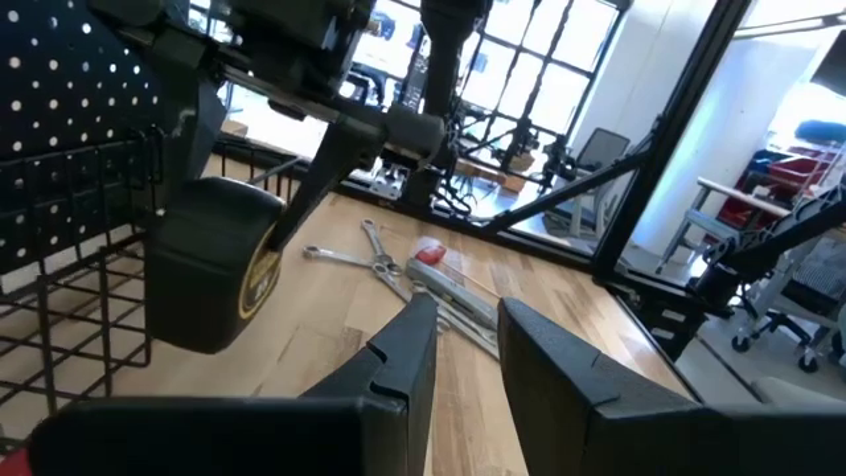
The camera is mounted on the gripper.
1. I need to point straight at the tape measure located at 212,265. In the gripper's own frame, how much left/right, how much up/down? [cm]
11.4 to the left / 2.5 down
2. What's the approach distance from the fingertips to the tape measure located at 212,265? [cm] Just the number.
9.2
